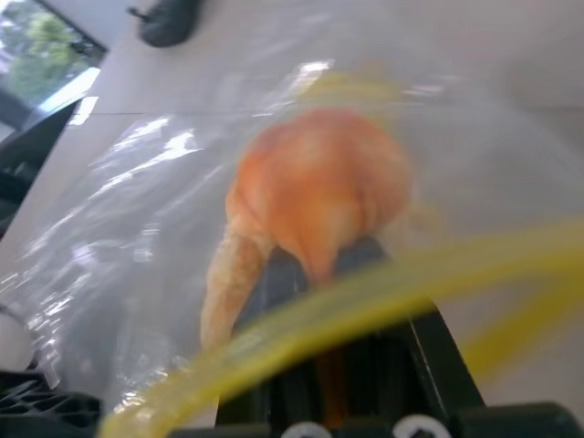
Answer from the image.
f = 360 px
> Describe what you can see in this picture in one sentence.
A clear plastic bag with a yellow strip holds a rounded orange object on a pale surface, with black gripper parts in the foreground and a dark object farther back.
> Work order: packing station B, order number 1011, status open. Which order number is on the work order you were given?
Order number 1011
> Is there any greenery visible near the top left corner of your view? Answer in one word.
Yes
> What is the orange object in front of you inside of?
The orange object is inside a clear plastic bag.
> The point seen at (315, 186) — depth? (in cm)
About 8.5cm
